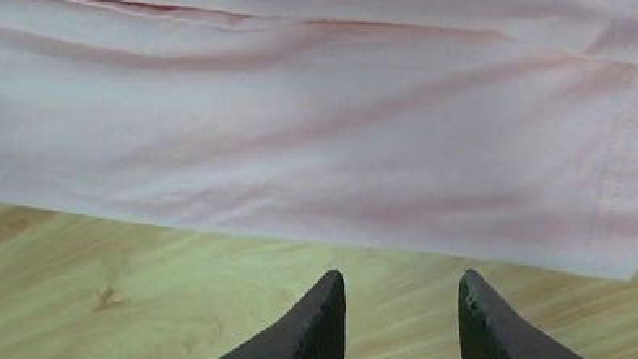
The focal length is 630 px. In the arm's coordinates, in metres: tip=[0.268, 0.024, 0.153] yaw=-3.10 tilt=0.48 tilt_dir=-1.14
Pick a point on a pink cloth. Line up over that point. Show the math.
Pink cloth: pixel (426, 132)
Going straight down, the gripper lands at: (467, 118)
Offset right in the picture ≈ -0.018 m
Offset up in the picture ≈ -0.007 m
Picture right, in the arm's axes = (cos(yaw), sin(yaw)) = (cos(-3.10), sin(-3.10)) = (-0.999, -0.042)
Picture up, in the arm's axes = (-sin(yaw), cos(yaw)) = (0.042, -0.999)
Move = offset right · picture right + offset up · picture up = -0.018 · (-0.999, -0.042) + (-0.007) · (0.042, -0.999) = (0.018, 0.008) m
New position = tip + move = (0.268, 0.024) + (0.018, 0.008) = (0.286, 0.032) m
Length of the move = √(0.018² + 0.008²) = 0.01970 m
Already lined up (within 0.02 m)? 0.01970 < 0.02, so yes
